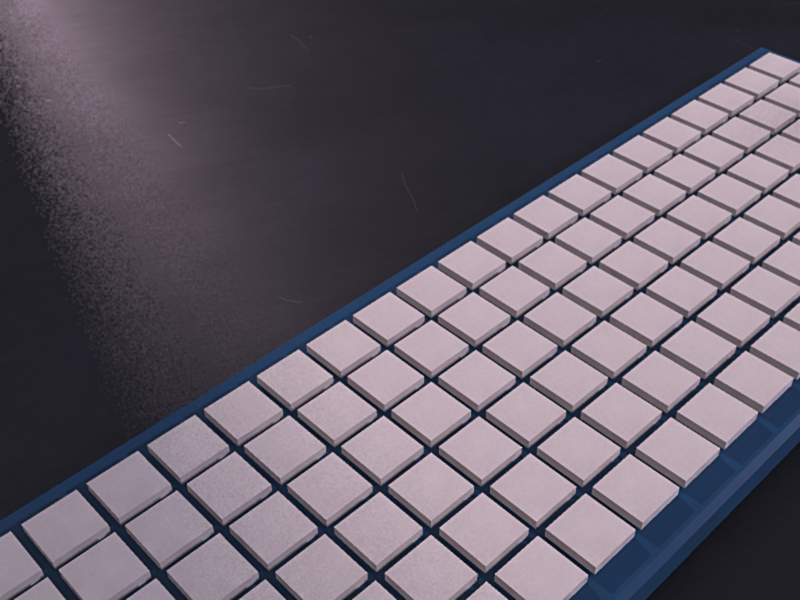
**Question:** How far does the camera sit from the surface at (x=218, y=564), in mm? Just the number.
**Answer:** 250

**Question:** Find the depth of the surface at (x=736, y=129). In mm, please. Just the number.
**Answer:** 396

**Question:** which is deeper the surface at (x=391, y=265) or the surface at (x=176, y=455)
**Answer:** surface at (x=391, y=265)

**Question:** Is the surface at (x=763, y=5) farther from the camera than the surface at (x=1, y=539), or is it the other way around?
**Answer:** surface at (x=763, y=5)

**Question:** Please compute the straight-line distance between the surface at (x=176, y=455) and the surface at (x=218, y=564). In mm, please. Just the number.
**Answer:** 39

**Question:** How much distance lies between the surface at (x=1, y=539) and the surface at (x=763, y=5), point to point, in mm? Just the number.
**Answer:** 440

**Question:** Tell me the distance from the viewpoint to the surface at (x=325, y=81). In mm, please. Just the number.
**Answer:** 465

